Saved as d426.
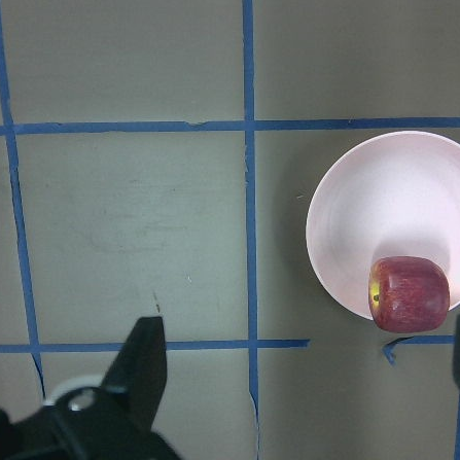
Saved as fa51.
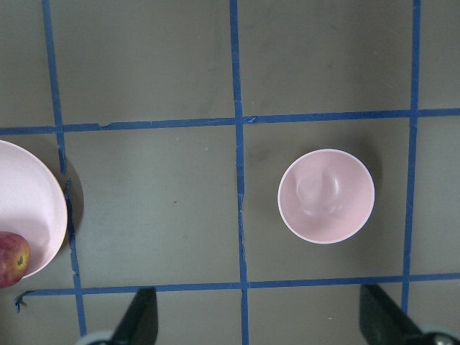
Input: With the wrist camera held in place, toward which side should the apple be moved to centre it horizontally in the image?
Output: Right
